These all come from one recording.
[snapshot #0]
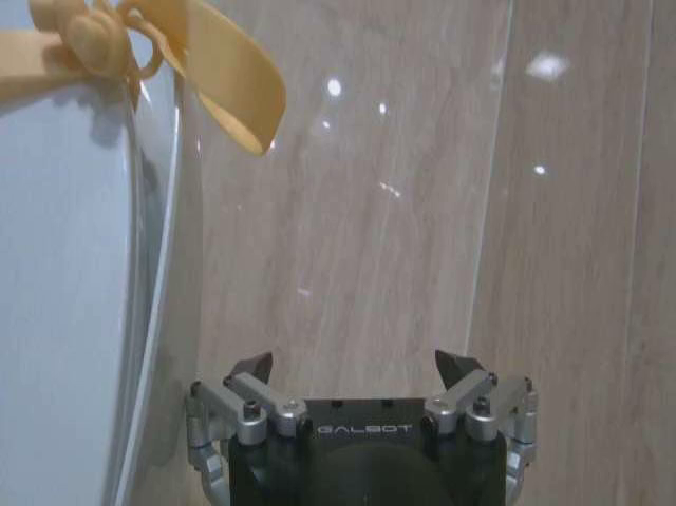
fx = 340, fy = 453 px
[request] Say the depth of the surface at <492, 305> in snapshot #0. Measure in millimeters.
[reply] 527
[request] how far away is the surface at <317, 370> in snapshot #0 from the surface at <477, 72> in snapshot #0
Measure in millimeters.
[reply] 455
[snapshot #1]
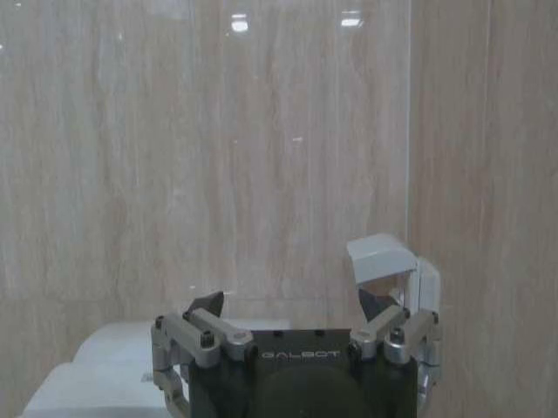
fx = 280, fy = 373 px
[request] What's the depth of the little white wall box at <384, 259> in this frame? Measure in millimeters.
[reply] 513
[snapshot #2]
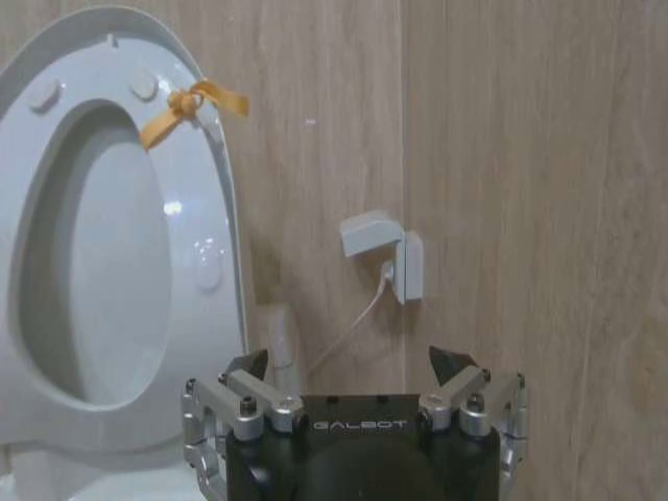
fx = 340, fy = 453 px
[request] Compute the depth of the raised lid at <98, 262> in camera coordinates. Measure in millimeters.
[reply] 475
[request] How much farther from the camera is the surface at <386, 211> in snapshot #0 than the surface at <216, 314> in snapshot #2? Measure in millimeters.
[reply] 128
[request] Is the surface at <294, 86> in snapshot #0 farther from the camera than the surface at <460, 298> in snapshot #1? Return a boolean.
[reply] true
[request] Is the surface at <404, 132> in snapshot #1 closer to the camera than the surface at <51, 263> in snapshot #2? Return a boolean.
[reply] false
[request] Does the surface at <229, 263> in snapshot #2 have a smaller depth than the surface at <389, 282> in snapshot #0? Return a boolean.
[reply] true
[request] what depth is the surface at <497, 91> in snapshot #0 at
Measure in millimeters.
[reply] 585
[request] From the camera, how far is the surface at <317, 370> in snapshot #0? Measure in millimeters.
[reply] 508
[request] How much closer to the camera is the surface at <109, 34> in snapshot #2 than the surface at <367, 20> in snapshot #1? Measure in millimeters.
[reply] 151
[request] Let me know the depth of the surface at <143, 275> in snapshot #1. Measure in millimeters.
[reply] 681
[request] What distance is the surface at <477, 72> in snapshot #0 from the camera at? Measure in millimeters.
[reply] 585
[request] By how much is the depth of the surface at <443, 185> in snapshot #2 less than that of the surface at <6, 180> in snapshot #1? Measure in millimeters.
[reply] 142
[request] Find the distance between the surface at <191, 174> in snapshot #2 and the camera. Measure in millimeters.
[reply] 427
